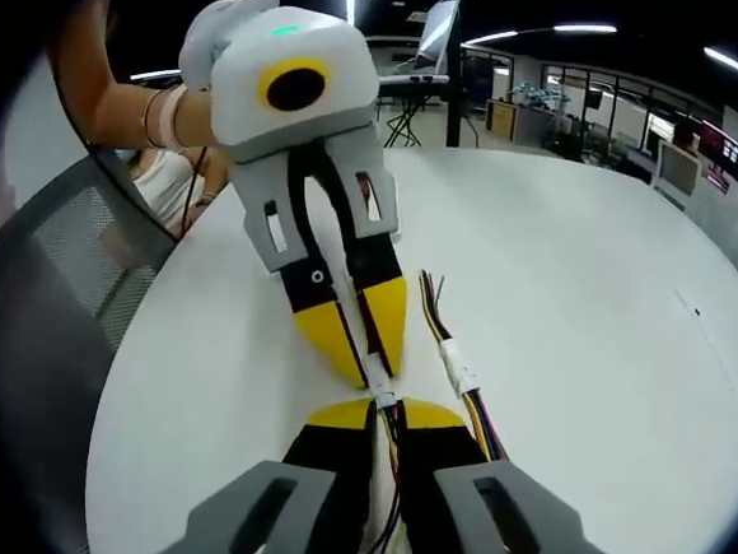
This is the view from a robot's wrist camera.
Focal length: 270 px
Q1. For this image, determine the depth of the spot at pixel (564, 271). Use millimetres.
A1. 194 mm, roughly.

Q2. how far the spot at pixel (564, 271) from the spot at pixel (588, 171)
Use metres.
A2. Looks like 0.55 m.

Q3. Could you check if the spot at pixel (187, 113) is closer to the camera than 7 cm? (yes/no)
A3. No.

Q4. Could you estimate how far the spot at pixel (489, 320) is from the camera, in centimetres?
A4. 16 cm or so.

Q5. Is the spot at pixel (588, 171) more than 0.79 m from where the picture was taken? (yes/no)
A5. No.

